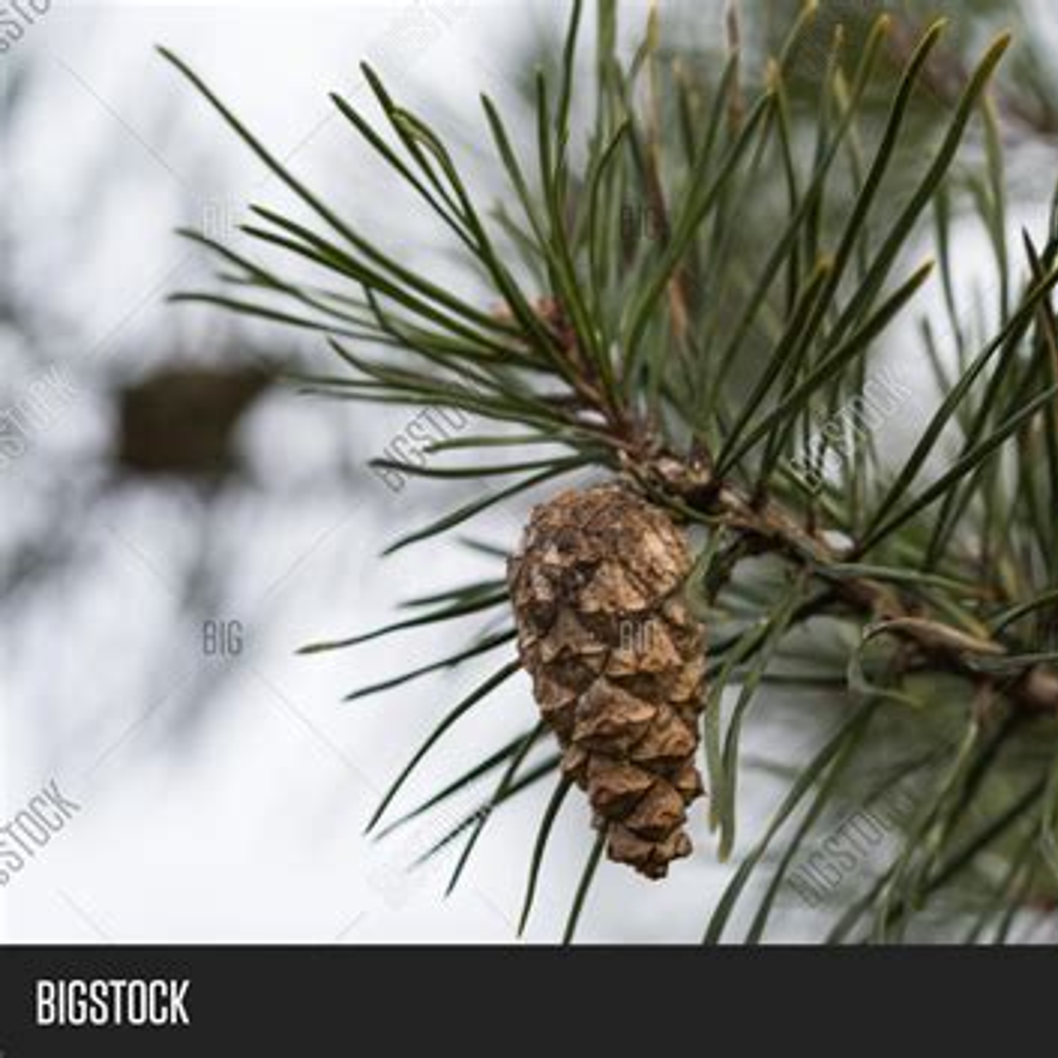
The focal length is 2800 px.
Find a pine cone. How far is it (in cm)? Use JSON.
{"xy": [615, 663], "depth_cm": 32.4}
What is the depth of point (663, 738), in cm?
32.6
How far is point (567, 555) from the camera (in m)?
0.329
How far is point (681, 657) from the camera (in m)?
0.330
